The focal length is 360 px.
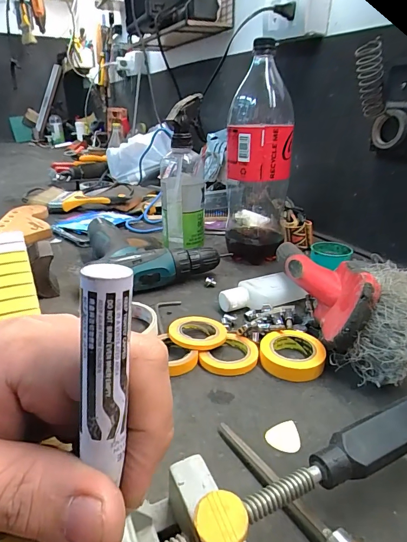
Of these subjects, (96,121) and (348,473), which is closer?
(348,473)

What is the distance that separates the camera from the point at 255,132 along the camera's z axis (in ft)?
1.570

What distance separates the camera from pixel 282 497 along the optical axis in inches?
7.71

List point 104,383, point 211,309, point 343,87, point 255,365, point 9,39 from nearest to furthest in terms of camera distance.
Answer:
point 104,383 < point 255,365 < point 211,309 < point 343,87 < point 9,39

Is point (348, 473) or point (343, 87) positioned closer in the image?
point (348, 473)

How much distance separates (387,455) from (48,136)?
2.409m

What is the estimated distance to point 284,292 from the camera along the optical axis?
43.7 cm

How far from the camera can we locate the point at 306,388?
32.1 cm

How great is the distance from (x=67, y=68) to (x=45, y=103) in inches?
11.95

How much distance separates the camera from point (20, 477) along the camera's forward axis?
111mm

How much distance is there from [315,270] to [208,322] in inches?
5.05

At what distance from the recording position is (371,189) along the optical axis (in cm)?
57.5

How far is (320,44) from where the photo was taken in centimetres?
60.0

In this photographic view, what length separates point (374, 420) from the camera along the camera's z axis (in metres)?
0.227

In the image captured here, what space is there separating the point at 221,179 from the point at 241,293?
0.534 meters

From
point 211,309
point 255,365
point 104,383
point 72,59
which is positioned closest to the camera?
point 104,383

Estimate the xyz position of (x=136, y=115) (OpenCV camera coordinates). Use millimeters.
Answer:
(-256, -595, 1391)

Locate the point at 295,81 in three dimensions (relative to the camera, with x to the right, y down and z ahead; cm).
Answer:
(16.8, -34.5, 66.3)

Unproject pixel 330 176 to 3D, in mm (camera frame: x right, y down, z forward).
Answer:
(225, -168, 643)

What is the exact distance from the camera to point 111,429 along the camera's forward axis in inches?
4.40

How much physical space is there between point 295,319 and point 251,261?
178 mm

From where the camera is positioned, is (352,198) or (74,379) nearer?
(74,379)

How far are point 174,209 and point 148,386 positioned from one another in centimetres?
48.2
